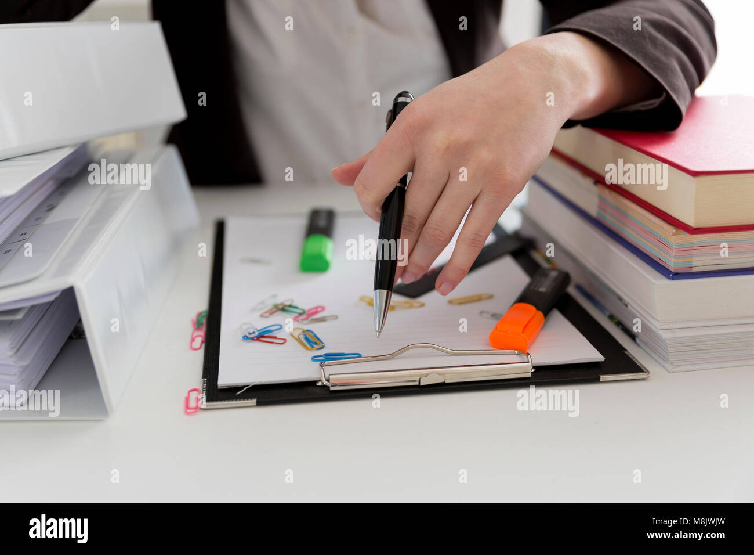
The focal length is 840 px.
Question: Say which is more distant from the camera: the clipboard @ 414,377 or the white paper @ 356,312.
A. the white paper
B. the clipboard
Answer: A.

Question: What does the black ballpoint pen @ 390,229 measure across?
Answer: 0.9 cm

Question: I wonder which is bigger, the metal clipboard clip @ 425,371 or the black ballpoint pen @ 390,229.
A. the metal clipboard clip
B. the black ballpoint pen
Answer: B.

